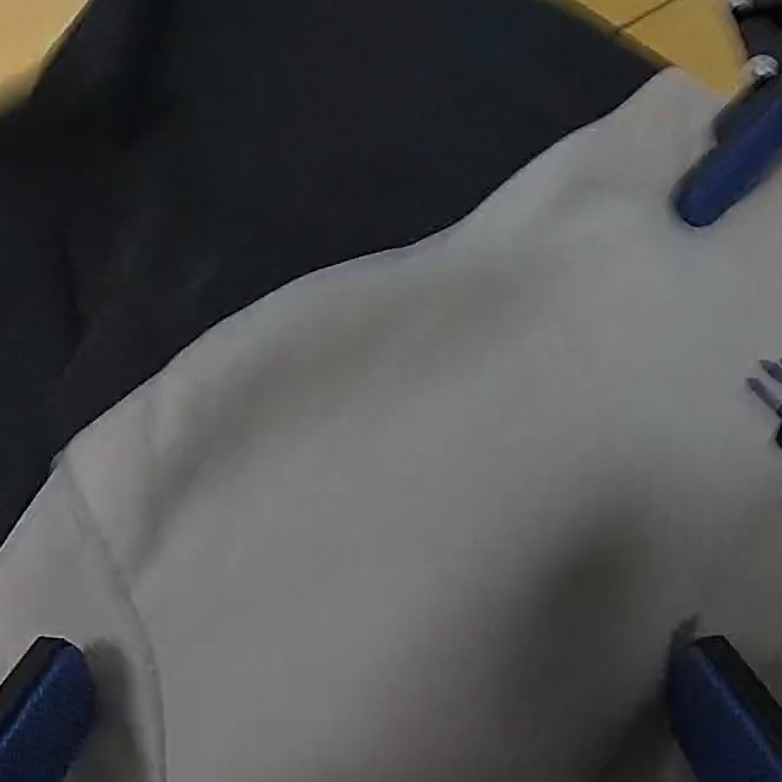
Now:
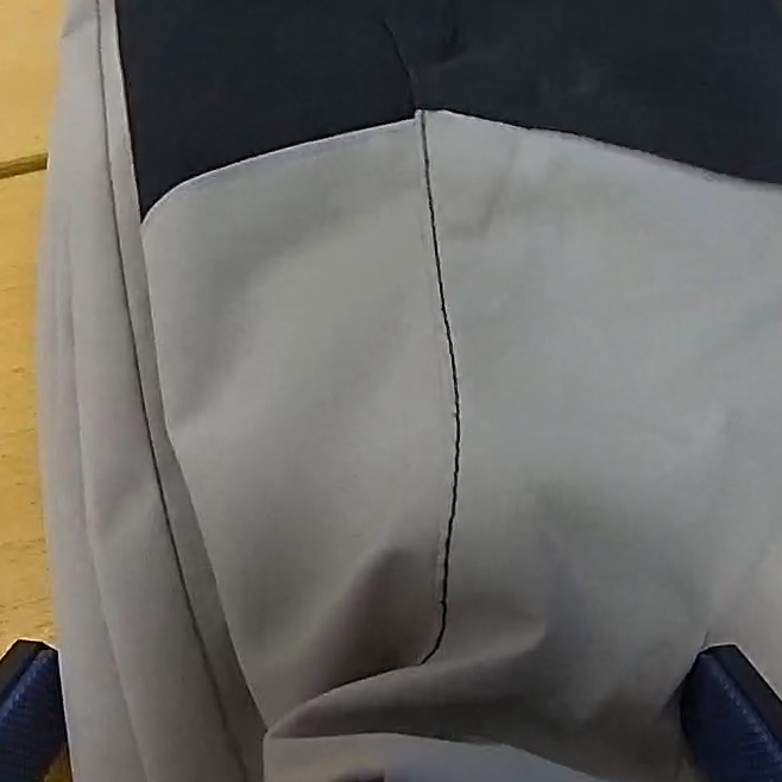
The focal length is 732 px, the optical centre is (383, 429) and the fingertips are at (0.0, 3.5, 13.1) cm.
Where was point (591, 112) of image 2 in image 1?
[213, 294]
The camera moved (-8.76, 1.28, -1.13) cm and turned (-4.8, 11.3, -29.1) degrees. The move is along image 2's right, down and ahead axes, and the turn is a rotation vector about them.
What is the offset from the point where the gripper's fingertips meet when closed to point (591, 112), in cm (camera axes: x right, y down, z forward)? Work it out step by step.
In image 1: (213, 294)
Lens distortion: large, but it has little effect on this depth
Corrected for the turn = (213, 294) rotated by (4.8, -11.3, 29.1) degrees = (165, 113)
Parallax in x = 165 - 591 = -426 px
Pixels from centre = 165 - 383 = -218 px
Depth = (focal length * move right - pixels from centre * move ahead) / parallax = (732 * (-8.76) - (-218) * (-1.13)) / (-426) = (-6412.32 - 246.34) / (-426) = -6658.66 / (-426) = 15.6 cm
Right of the camera: about 4.9 cm
Down from the camera: about -7.5 cm
From the fingertips = (right, down, depth) - fingertips = (4.9, -7.5, 15.6) - (0.0, 3.5, 13.1) = (4.9, -11.0, 2.5) cm
Would closing now pinch that exact spot? no
